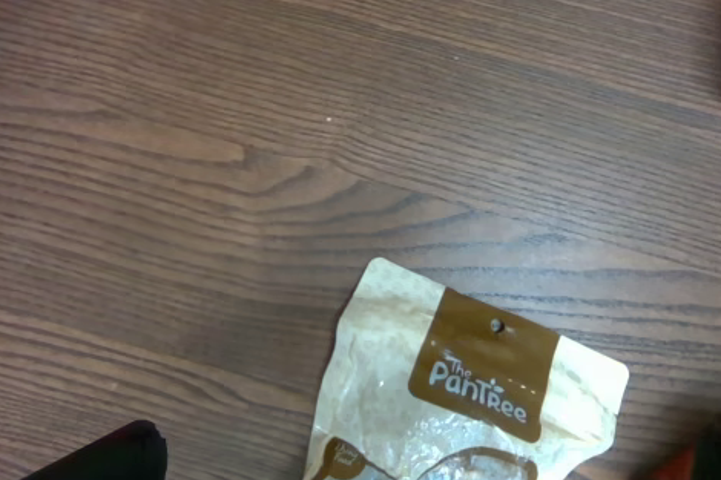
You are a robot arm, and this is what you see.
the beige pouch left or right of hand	Right
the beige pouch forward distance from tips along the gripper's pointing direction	0.12 m
